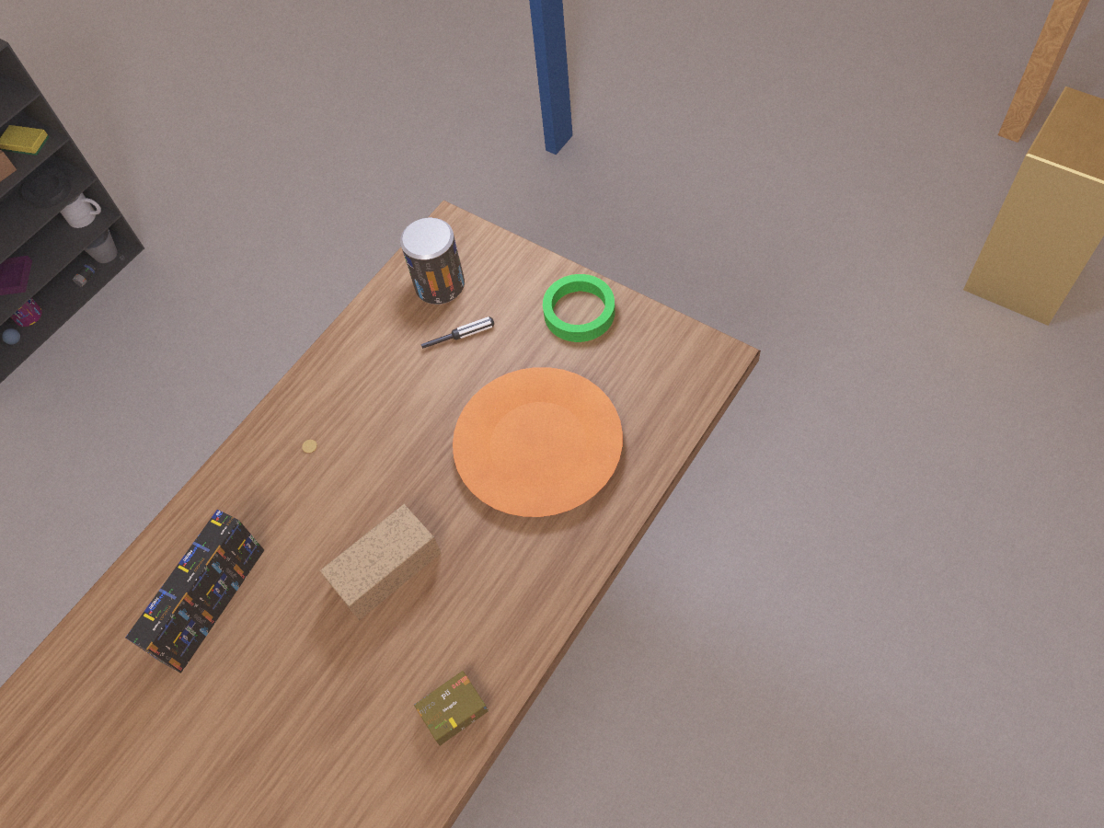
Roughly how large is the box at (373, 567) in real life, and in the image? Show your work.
Physical size ≈ 12.9 cm
Edge pixels: (339, 595), (424, 526)
Apparent size = sqrt((424 - 339)^2 + (595 - 526)^2) = 109 px
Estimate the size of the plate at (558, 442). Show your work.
Physical size ≈ 22.2 cm
Edge pixels: (453, 442), (622, 442)
Apparent size = 622 - 453 = 169 px
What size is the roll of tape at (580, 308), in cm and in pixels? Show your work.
Physical size ≈ 9.9 cm
Edge pixels: (543, 308), (614, 308)
Apparent size = 614 - 543 = 71 px
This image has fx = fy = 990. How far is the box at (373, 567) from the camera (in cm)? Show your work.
Distance = focal length * physical size / apparent size = 990 * 12.9 / 109 = 117.2 cm
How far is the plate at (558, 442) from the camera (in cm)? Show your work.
Distance = focal length * physical size / apparent size = 990 * 22.2 / 169 = 130.0 cm
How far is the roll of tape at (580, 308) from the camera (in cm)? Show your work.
Distance = focal length * physical size / apparent size = 990 * 9.9 / 71 = 138.0 cm
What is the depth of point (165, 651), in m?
1.131
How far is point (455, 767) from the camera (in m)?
1.101
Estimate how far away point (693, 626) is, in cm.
212.9
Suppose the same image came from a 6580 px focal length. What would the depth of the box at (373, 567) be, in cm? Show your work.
Distance = focal length * physical size / apparent size = 6580 * 12.9 / 109 = 778.7 cm
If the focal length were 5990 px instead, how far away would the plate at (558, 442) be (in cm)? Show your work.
Distance = focal length * physical size / apparent size = 5990 * 22.2 / 169 = 786.9 cm
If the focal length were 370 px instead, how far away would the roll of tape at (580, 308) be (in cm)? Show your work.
Distance = focal length * physical size / apparent size = 370 * 9.9 / 71 = 51.6 cm
